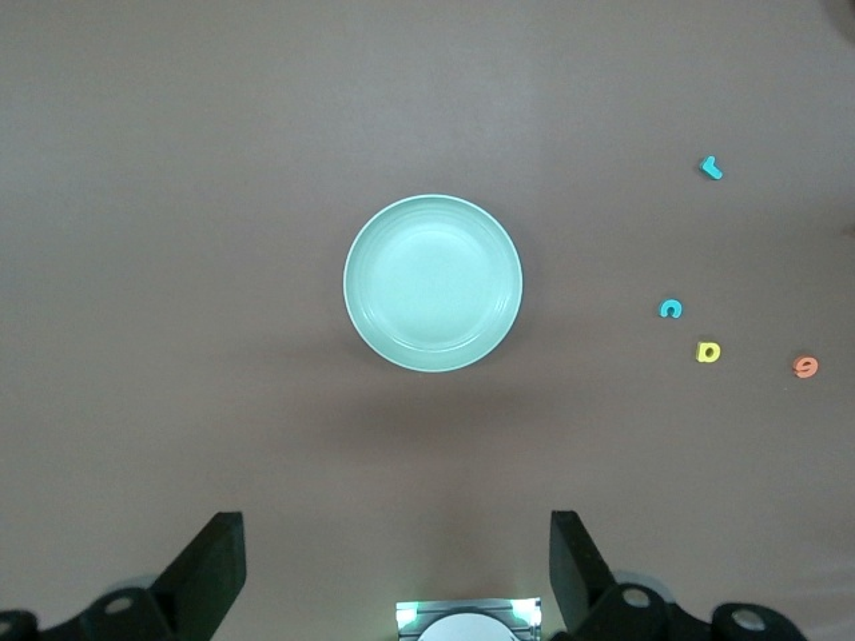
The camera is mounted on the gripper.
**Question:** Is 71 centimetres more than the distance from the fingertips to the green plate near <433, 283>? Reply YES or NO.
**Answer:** YES.

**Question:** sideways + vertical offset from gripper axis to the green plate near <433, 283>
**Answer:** 1.2 centimetres right, then 7.3 centimetres up.

